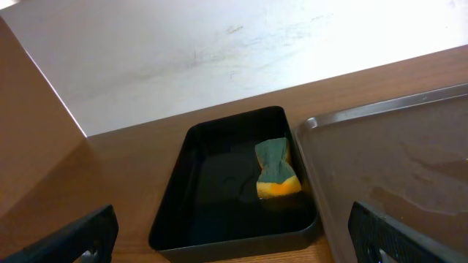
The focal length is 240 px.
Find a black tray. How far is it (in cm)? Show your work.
Pixel: (216, 225)
Edges: (165, 193), (305, 175)
Size in the image = √((305 − 165)² + (193 − 175)²) = 141 px
Real size ≈ 19.0 cm
Distance from the camera = focal length × real size / size in the image = 240 × 19.0 / 141 = 32.3 cm
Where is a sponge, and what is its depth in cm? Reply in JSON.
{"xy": [278, 183], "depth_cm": 29.9}
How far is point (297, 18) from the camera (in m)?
0.52
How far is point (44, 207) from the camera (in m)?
0.45
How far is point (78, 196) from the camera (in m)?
0.45
